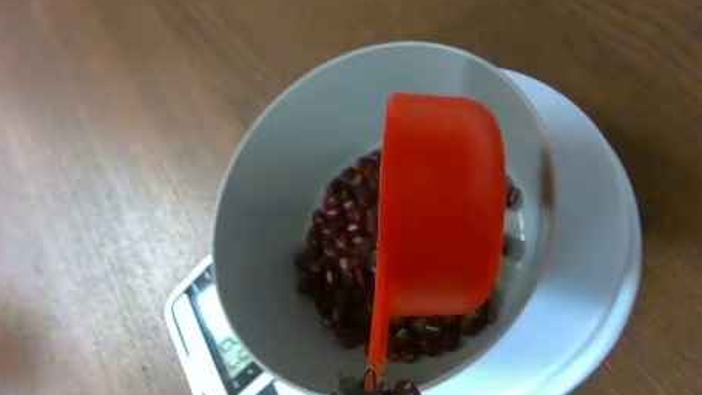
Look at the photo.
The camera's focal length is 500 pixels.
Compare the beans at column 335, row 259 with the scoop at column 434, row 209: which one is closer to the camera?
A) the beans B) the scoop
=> B
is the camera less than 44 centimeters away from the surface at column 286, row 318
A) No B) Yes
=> B
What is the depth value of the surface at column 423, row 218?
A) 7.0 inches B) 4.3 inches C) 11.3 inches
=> B
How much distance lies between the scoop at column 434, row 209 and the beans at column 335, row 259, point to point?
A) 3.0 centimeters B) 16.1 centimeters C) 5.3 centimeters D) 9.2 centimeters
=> D
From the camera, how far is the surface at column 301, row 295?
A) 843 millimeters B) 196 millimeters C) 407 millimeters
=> B
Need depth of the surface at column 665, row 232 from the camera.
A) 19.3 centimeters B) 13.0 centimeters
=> A
